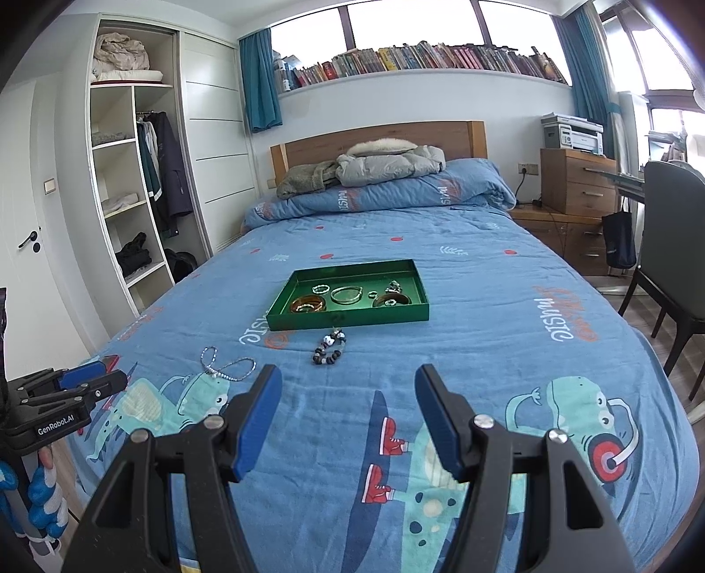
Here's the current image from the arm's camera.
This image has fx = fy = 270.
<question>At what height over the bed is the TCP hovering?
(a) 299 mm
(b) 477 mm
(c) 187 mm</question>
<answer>(c)</answer>
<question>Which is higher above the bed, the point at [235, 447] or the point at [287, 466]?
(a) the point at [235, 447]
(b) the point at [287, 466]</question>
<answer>(a)</answer>
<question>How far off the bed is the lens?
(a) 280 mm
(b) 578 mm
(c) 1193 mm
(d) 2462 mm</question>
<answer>(a)</answer>
